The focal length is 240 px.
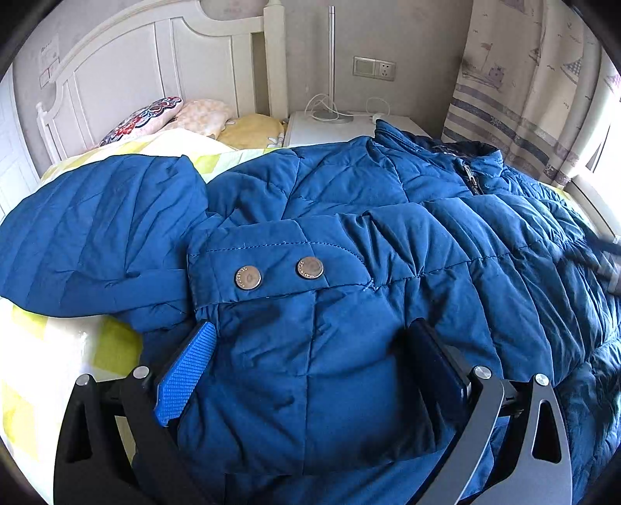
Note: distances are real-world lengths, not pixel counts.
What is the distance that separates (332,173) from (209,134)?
2.008 ft

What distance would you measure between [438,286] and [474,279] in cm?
2.5

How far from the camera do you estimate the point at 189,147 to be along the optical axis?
25.3 centimetres

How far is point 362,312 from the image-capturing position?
107mm

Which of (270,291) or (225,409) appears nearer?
(225,409)

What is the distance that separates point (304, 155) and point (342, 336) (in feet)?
0.613

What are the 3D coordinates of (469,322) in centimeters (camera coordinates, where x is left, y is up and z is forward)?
(-8.0, -3.3, 9.9)

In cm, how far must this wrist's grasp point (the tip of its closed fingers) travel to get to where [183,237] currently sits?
9.8

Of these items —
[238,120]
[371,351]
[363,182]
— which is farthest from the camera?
[238,120]

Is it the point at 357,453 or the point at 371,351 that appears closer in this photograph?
the point at 357,453

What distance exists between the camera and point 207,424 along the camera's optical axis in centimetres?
7.6

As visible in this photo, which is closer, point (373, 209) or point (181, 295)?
point (181, 295)

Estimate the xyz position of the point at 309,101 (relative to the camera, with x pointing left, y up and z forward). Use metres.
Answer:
(0.008, 0.610, 0.798)

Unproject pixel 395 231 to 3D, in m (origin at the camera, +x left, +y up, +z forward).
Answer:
(-0.049, 0.016, 0.135)

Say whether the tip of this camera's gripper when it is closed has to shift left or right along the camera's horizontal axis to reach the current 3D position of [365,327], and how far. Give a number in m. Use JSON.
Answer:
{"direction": "right", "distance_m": 0.024}

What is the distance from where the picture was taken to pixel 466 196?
19.7cm

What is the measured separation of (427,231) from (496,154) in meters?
0.241

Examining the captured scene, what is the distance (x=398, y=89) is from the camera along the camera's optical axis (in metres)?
0.756

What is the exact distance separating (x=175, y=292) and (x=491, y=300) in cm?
17.2

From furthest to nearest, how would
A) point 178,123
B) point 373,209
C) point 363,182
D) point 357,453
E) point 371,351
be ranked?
point 178,123
point 363,182
point 373,209
point 371,351
point 357,453

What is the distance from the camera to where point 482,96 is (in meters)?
0.491

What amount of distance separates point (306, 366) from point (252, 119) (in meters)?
0.880

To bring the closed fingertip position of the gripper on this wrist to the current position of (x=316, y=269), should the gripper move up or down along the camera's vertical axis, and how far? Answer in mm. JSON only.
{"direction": "up", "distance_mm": 29}

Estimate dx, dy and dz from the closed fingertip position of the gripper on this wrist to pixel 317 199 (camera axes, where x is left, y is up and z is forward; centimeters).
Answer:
(-0.4, 8.0, 5.3)

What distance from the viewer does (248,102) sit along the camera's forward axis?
0.766m

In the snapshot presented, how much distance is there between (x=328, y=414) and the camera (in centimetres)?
8.1

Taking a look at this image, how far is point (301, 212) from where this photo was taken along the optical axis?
174mm
